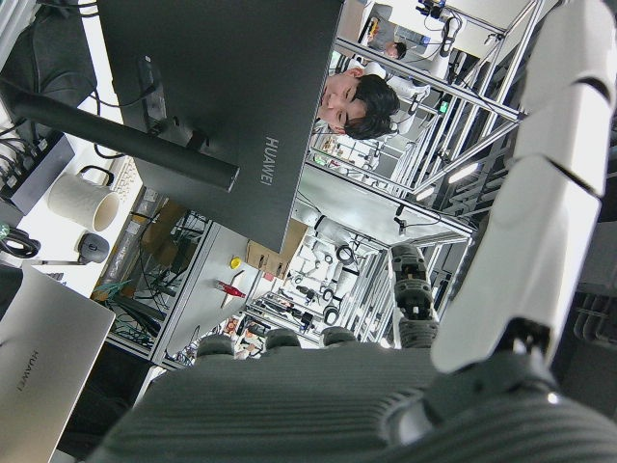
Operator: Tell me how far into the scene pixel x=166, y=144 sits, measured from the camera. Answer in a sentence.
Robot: The estimated depth of pixel x=166, y=144 from the camera is 631 mm.
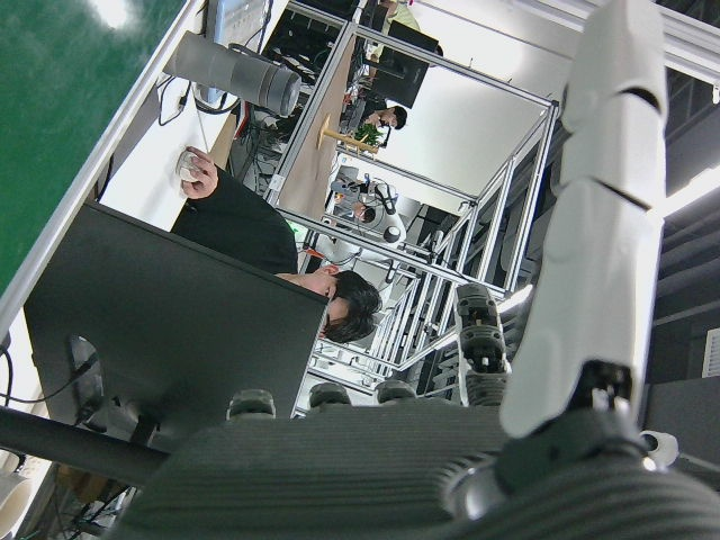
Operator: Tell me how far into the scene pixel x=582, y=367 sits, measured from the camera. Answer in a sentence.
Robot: The estimated depth of pixel x=582, y=367 from the camera is 73 mm.
